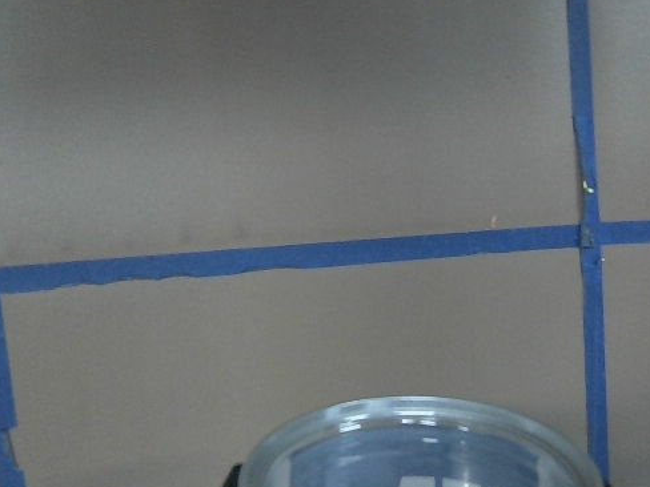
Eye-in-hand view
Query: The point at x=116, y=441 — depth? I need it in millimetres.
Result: 238
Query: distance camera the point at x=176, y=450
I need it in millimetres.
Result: 241
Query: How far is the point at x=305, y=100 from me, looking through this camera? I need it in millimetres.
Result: 240
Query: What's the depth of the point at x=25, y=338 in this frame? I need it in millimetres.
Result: 232
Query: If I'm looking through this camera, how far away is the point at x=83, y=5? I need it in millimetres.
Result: 228
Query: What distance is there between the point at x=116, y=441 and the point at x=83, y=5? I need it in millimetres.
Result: 161
